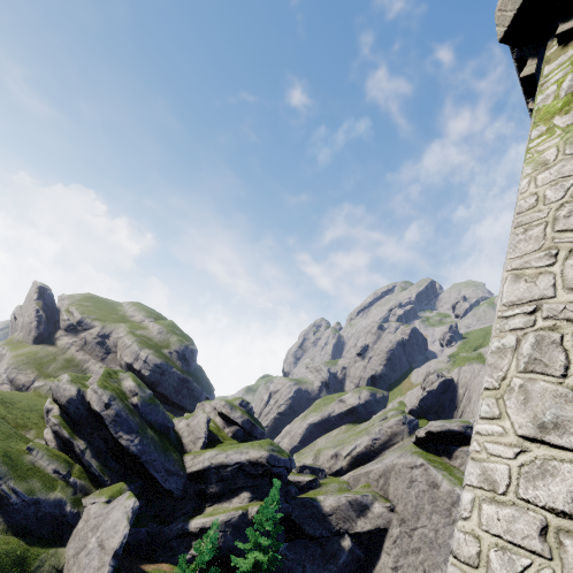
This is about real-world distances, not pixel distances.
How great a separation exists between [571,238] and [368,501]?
151 feet

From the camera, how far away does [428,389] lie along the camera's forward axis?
216ft

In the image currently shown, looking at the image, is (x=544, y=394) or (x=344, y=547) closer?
(x=544, y=394)

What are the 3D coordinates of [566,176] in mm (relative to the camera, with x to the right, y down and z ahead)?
(3022, -1169, 3995)

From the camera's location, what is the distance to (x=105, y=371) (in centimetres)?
4312

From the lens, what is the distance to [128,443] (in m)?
37.4

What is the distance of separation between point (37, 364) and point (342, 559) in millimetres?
55338

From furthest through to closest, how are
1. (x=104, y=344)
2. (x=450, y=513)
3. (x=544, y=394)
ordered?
1. (x=104, y=344)
2. (x=450, y=513)
3. (x=544, y=394)

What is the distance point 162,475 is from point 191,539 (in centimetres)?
673

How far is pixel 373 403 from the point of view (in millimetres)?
76913

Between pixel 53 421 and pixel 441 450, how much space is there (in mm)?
44563

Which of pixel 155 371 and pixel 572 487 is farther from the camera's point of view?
pixel 155 371

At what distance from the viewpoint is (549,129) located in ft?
15.0

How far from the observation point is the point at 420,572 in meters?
34.9

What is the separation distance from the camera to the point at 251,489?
38.4m

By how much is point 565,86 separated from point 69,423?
47.9m

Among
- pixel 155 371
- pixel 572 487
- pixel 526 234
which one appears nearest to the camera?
pixel 572 487

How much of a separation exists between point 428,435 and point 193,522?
93.9ft

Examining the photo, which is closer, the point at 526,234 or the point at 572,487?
the point at 572,487

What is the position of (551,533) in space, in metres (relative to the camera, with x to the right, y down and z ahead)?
(1.92, 1.79, 2.57)

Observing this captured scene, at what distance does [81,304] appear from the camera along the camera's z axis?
2995 inches

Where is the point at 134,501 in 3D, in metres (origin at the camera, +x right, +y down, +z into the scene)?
(-13.56, 19.21, 32.10)

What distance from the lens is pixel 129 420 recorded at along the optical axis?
3869 centimetres
